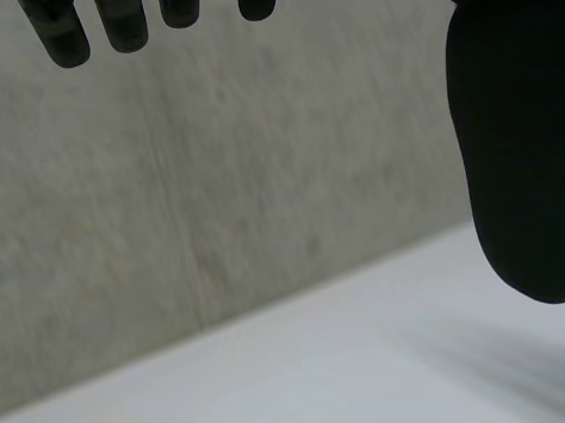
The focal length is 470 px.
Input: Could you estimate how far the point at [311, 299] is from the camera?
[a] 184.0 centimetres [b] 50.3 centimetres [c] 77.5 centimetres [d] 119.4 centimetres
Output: [c] 77.5 centimetres
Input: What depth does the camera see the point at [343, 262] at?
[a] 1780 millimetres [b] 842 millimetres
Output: [b] 842 millimetres
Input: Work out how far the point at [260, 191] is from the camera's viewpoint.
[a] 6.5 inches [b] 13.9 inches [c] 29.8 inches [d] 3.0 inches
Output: [c] 29.8 inches
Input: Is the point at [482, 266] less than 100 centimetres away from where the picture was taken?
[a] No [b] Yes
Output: [b] Yes
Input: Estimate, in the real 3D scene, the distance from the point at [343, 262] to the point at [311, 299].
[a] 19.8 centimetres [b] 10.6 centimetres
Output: [b] 10.6 centimetres
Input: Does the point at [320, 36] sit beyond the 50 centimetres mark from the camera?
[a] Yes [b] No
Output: [a] Yes
